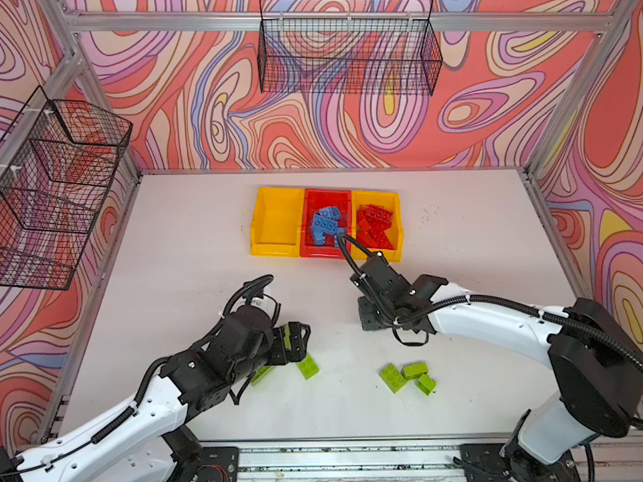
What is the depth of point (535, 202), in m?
1.201
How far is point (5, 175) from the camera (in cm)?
70.6
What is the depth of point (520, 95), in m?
1.104
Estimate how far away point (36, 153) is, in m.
0.788
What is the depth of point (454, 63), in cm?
104.5
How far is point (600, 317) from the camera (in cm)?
47.3
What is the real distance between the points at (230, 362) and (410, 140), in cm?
85.5
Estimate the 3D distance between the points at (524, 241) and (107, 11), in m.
1.147
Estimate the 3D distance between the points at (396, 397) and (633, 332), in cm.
53.4
